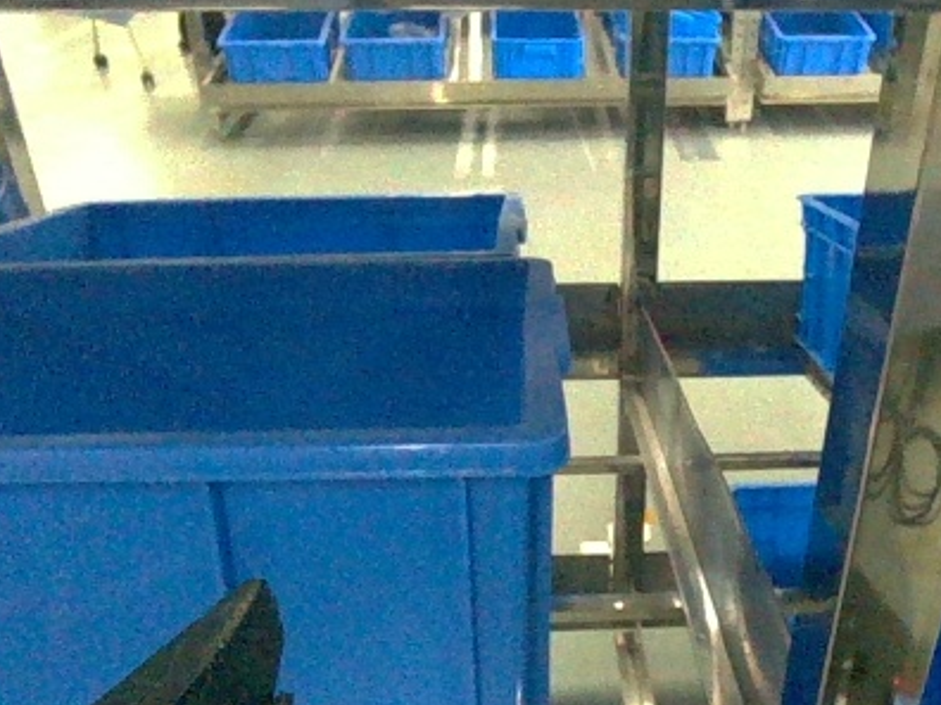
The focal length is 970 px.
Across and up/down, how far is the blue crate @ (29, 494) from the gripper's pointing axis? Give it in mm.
It's 230 millimeters left and 161 millimeters down in the gripper's frame.
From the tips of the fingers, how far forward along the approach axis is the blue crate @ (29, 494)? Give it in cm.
Around 22.7 centimeters to go.
